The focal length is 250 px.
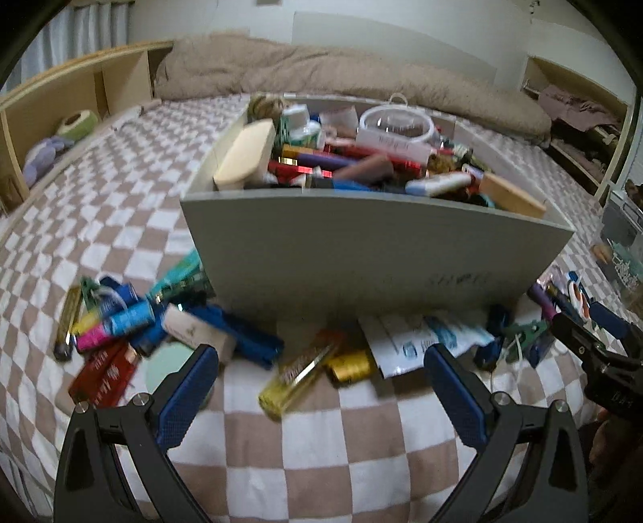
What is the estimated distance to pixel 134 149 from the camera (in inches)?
14.96

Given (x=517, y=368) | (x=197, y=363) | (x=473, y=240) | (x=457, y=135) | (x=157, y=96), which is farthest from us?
(x=157, y=96)

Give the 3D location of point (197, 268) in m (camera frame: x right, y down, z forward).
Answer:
(-0.110, -0.006, 0.204)

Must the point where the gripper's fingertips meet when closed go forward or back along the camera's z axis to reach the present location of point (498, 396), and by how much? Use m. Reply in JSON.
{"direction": "back", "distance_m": 0.069}

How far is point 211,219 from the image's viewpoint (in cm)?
11.0

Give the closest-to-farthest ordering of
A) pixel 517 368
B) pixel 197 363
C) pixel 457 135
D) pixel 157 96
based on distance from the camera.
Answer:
1. pixel 197 363
2. pixel 517 368
3. pixel 457 135
4. pixel 157 96

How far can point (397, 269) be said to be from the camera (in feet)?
0.490

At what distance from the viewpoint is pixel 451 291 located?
0.176 metres

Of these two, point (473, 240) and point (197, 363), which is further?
point (473, 240)

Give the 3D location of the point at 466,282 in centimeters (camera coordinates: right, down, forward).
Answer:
(11.5, 0.5, 16.8)

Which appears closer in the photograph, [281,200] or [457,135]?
[281,200]

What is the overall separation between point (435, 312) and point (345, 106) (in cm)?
28.3

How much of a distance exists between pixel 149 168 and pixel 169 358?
14.45 inches

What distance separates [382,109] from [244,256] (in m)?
0.242

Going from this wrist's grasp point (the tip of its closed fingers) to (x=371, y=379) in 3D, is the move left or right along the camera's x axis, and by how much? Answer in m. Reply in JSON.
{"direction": "right", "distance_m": 0.037}

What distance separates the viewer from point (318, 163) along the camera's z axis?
17.3 cm

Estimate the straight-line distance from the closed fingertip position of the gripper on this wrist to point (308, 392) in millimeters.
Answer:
46

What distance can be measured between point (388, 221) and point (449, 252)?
54mm

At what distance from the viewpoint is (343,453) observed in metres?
0.124

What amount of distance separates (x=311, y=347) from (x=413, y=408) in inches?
3.32

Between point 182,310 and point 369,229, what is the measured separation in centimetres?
14.7

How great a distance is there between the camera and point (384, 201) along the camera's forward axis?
0.358ft

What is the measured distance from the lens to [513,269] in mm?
161

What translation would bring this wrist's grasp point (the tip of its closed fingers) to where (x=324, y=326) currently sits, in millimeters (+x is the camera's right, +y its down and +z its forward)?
(5, 4, 56)

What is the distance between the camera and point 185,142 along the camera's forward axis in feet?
1.329

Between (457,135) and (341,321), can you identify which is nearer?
(341,321)

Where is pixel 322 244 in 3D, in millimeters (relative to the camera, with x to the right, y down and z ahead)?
(2, -16, 129)
